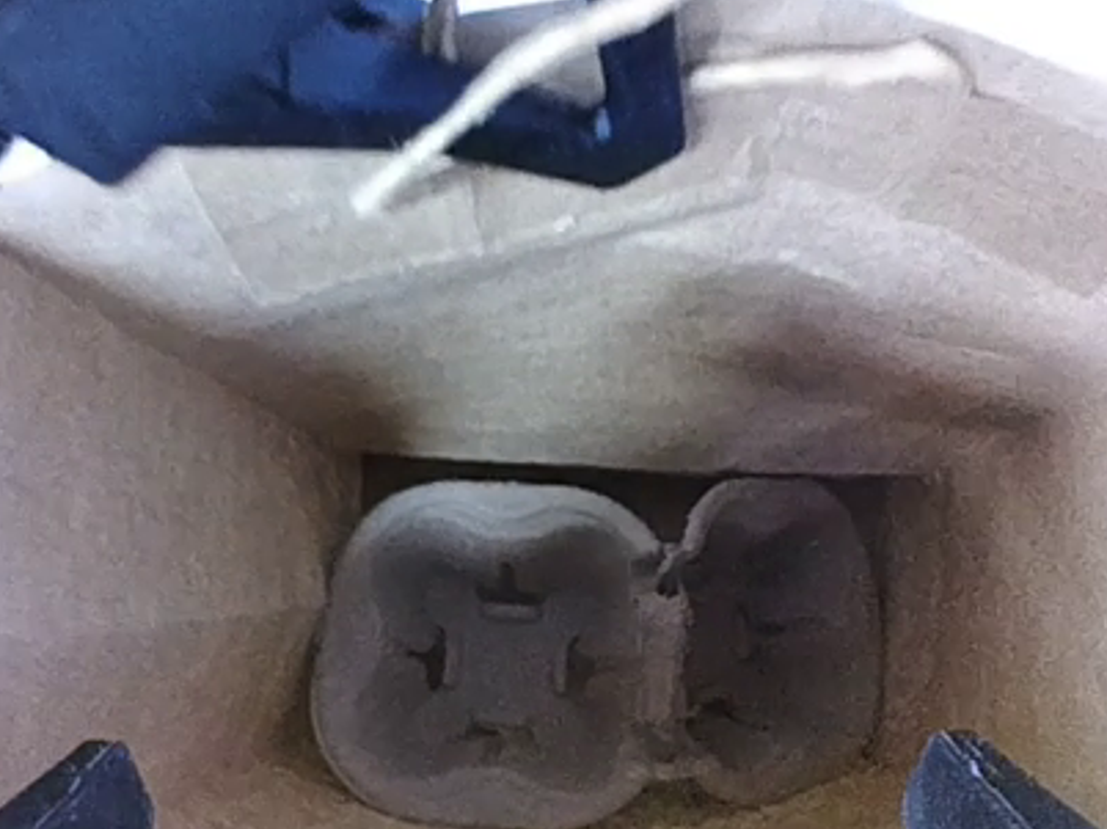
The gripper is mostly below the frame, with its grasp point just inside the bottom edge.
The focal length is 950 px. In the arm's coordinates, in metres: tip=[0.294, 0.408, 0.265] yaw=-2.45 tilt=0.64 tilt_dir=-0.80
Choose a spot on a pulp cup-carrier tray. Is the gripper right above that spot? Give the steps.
Pulp cup-carrier tray: at (596, 651)
Where the gripper would land: (564, 598)
Offset right in the image: about 0.010 m
Offset up in the image: about -0.018 m
Image right, in the arm's axes = (cos(yaw), sin(yaw)) = (cos(-2.45), sin(-2.45)) = (-0.770, -0.638)
Image up, in the arm's axes = (-sin(yaw), cos(yaw)) = (0.638, -0.770)
Move = offset right * image right + offset up * image up = 0.010 * (-0.770, -0.638) + (-0.018) * (0.638, -0.770) = (-0.019, 0.007) m
Target = tip + move = (0.294, 0.408) + (-0.019, 0.007) = (0.275, 0.415) m
Distance to move = sqrt((-0.019)^2 + 0.007^2) = 0.02025 m
Lined up (within 0.02 m)? 0.02025 >= 0.02, so no
